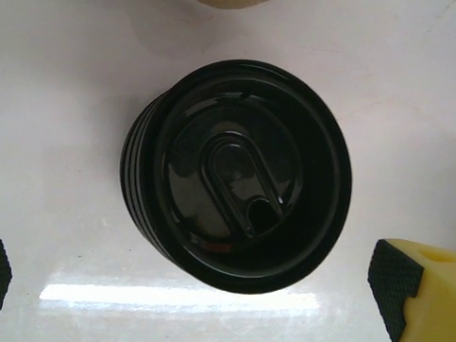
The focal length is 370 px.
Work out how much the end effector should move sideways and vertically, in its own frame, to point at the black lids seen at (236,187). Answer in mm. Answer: Right 22 mm, down 24 mm.
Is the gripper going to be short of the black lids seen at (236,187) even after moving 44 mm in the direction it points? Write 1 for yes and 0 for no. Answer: 1
